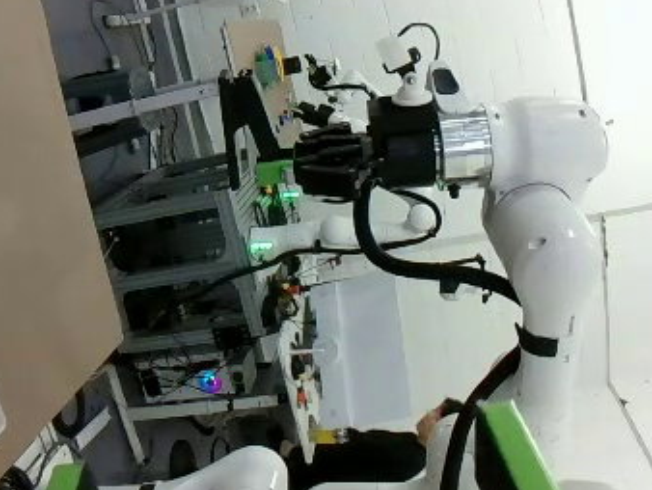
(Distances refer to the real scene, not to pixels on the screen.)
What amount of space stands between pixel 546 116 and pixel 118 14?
2.878 m

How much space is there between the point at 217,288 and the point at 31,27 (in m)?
1.772

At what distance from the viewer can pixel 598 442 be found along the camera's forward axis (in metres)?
3.427

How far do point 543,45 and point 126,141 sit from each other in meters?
2.108

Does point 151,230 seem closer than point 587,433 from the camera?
Yes

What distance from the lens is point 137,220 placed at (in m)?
2.333

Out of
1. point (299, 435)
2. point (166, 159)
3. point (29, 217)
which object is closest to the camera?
point (29, 217)

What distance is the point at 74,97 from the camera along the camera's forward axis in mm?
2423

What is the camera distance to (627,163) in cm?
347.6

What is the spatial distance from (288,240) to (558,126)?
77.57 inches

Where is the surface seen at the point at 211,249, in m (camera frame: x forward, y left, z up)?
(2.543, 0.419, -0.017)

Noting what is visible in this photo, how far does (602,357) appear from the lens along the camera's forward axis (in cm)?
381.4

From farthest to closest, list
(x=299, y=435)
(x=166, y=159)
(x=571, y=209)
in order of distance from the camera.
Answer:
(x=166, y=159) > (x=299, y=435) > (x=571, y=209)

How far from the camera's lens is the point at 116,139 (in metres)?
2.600

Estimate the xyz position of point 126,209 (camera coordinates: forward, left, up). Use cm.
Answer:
(238.3, 69.8, 12.7)

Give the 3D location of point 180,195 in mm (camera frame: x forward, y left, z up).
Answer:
(2337, 492, 168)

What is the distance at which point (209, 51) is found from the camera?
367.5 cm

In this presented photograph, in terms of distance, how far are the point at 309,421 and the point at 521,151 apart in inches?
75.77

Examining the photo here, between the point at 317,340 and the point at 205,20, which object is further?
the point at 205,20

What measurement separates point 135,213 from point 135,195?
0.914 feet

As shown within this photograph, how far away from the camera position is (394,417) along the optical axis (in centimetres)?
231.7

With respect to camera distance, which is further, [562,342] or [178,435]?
[178,435]

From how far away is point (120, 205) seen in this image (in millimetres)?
2463
